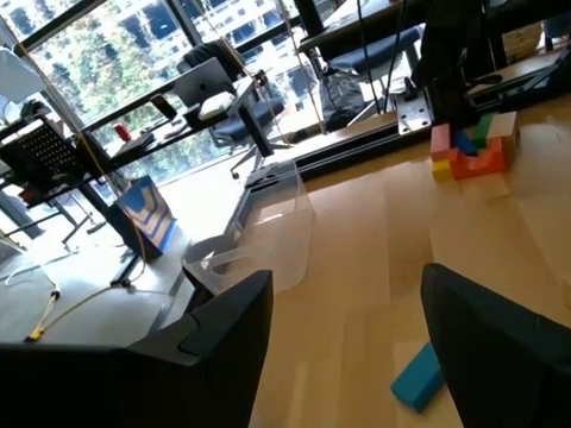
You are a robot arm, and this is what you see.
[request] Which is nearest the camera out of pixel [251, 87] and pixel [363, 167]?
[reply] pixel [363, 167]
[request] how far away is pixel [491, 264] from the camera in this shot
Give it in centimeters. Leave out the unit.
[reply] 35.4
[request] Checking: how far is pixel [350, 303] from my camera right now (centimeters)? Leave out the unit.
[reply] 39.8
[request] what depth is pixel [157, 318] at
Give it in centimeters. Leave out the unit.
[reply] 217.9
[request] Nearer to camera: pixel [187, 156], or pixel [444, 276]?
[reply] pixel [444, 276]
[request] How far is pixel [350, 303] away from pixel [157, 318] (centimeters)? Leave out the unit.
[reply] 200.8
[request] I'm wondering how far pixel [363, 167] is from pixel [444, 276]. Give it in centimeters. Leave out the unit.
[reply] 54.0
